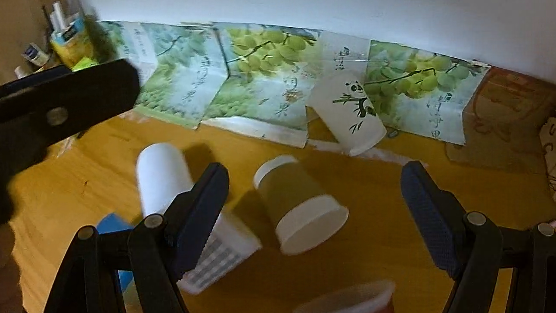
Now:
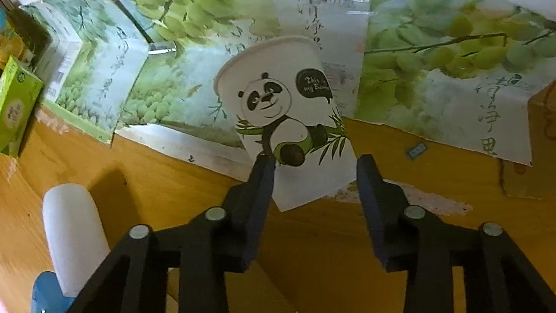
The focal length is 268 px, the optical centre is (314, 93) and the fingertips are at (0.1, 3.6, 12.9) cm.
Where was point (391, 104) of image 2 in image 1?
[379, 112]
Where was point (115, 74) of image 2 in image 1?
[197, 88]
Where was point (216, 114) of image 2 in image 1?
[280, 113]
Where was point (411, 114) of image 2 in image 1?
[390, 117]
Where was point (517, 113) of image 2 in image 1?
[455, 119]
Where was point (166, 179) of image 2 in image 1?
[245, 147]
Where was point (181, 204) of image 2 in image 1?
[256, 160]
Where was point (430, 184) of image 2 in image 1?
[402, 151]
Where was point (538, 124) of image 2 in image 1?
[470, 125]
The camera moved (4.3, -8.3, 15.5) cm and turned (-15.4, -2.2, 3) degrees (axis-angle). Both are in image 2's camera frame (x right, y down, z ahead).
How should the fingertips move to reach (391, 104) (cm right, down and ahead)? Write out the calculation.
In image 1: (379, 112)
Lens distortion: small
With the camera's turn undone = (379, 112) rotated by (15.4, 2.2, -3) degrees = (390, 35)
Parallax in y = 35 − 104 = -69 px
Pixels from centre = 35 − 93 = -58 px
Depth = (focal length × move down − pixels from centre × move ahead) ÷ parallax = (268 × (-8.3) − (-58) × 15.5) ÷ (-69) = (-2224.4 − (-899)) ÷ (-69) = -1325.4 ÷ (-69) = 19.2 cm
Right of the camera ≈ 5.7 cm
Down from the camera ≈ 0.8 cm
From the fingertips = (right, down, depth) − fingertips = (5.7, 0.8, 19.2) − (0.1, 3.6, 12.9) = (5.6, -2.8, 6.3) cm
Between the fingers? no
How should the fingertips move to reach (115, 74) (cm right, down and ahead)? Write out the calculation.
In image 1: (197, 88)
Lens distortion: too large to triangulate
Depth by eye ≈ 22.7 cm
Right of the camera ≈ -21.2 cm
Down from the camera ≈ -2.0 cm
From the fingertips = (right, down, depth) − fingertips = (-21.2, -2.0, 22.7) − (0.1, 3.6, 12.9) = (-21.3, -5.6, 9.8) cm
Between the fingers? no
